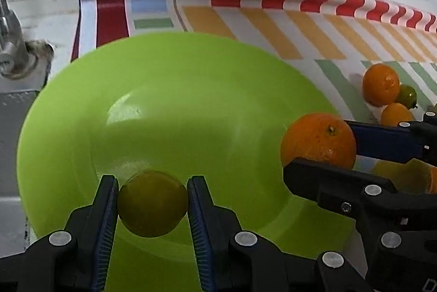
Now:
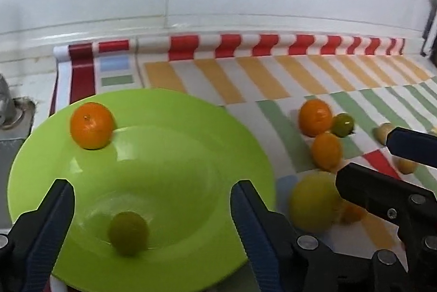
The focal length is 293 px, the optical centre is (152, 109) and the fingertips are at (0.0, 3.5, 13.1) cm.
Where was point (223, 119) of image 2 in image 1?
[288, 75]
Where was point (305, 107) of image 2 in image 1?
[371, 71]
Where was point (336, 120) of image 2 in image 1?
[400, 90]
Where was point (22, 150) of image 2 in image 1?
[35, 105]
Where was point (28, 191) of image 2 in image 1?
[43, 155]
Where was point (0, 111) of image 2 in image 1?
[9, 55]
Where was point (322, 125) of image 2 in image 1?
[389, 94]
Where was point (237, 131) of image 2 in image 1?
[306, 89]
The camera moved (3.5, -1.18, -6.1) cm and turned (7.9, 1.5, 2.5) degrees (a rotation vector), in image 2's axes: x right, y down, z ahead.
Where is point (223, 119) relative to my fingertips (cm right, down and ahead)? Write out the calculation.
In image 1: (288, 75)
Lens distortion: too large to triangulate
Depth by eye ≈ 28.6 cm
Right of the camera ≈ 7.1 cm
Down from the camera ≈ 1.0 cm
From the fingertips = (right, down, depth) − fingertips = (7.1, 1.0, 28.6) − (0.0, 3.5, 13.1) = (7.1, -2.5, 15.5) cm
If I closed now, would that point be between the fingertips? no
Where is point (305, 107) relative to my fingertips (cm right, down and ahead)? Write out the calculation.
In image 1: (371, 71)
Lens distortion: too large to triangulate
Depth by eye ≈ 28.6 cm
Right of the camera ≈ 16.6 cm
Down from the camera ≈ -0.3 cm
From the fingertips = (right, down, depth) − fingertips = (16.6, -0.3, 28.6) − (0.0, 3.5, 13.1) = (16.6, -3.8, 15.5) cm
If I closed now, would that point be between the fingertips? no
